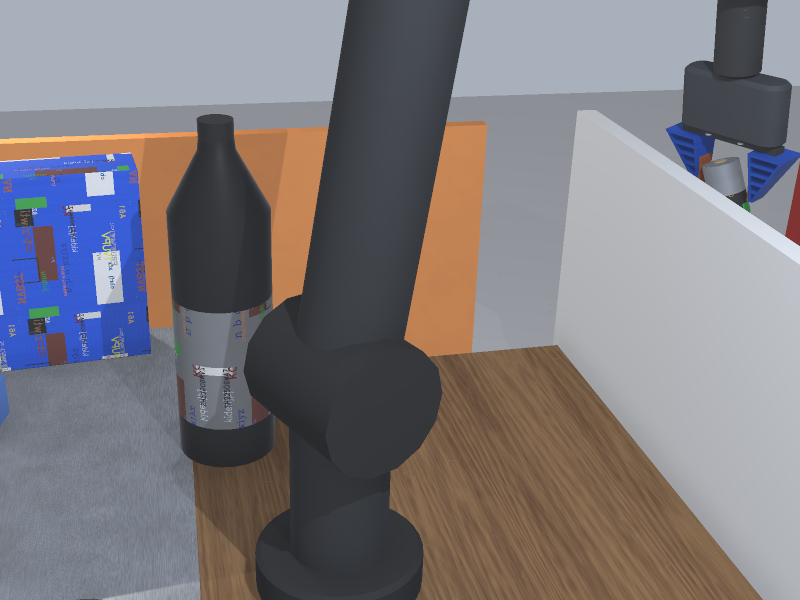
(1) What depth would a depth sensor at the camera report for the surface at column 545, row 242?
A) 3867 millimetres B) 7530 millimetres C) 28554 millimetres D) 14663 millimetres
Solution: A
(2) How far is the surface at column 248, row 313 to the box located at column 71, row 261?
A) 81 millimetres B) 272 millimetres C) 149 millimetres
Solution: B
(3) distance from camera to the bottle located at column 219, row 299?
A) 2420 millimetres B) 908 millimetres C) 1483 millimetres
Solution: B
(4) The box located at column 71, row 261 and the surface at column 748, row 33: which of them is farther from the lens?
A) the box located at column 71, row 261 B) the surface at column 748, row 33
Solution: A
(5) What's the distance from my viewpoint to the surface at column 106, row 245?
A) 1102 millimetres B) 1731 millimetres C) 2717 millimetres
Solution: A
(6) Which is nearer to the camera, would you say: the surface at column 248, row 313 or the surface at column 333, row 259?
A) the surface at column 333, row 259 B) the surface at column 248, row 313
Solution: A
